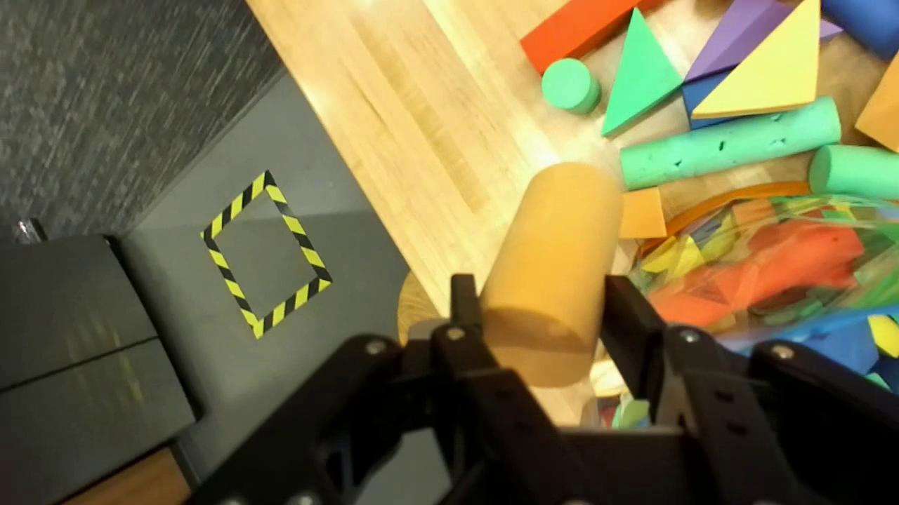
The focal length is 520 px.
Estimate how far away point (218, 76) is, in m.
2.021
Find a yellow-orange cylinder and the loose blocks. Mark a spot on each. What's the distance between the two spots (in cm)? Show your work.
Yellow-orange cylinder: pixel (562, 238), depth ≈ 16.1 cm
Loose blocks: pixel (773, 81), depth ≈ 35.5 cm
Difference across the image ≈ 21.9 cm
Depth difference = 35.5 − 16.1 = 19.4 cm
Straight-line distance = √(difference across the image² + depth difference²) = √(21.9² + 19.4²) = 29.3 cm
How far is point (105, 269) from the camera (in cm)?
223.9
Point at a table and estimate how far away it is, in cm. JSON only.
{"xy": [422, 133], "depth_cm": 55.1}
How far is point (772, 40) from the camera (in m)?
0.355
